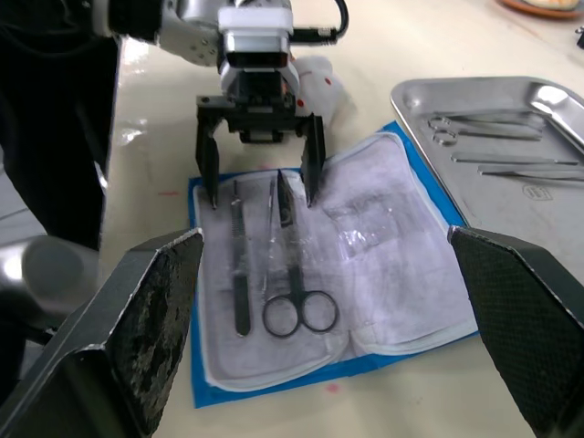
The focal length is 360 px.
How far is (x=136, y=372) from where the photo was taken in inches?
2.37

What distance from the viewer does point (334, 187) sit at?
0.28m

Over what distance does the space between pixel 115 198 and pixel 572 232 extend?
1.170 feet

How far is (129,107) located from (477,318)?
1.193 ft

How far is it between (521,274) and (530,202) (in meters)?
0.27

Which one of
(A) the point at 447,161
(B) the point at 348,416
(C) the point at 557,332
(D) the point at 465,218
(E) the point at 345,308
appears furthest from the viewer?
(A) the point at 447,161

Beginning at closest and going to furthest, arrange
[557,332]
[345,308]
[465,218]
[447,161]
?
[557,332]
[345,308]
[465,218]
[447,161]

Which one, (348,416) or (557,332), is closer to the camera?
(557,332)

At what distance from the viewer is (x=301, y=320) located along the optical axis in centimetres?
20.7

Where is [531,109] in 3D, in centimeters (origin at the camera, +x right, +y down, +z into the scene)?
(26.2, -11.4, 38.3)

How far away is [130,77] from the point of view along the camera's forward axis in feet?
1.29

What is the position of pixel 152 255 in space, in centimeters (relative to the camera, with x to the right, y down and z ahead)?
(-2.7, 0.8, 7.0)

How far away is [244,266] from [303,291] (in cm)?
4.1

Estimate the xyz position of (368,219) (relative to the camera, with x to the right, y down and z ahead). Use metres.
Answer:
(0.054, 0.004, 0.252)

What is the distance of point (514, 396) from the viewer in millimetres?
73

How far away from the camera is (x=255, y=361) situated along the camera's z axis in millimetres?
191

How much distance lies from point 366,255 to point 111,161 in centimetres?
22.5

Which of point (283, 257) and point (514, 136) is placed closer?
point (283, 257)

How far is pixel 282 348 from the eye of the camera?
0.645 feet

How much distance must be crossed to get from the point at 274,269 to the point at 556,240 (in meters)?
0.22

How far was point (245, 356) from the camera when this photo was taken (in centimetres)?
19.2

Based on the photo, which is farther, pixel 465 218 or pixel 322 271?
pixel 465 218

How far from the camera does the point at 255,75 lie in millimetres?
260
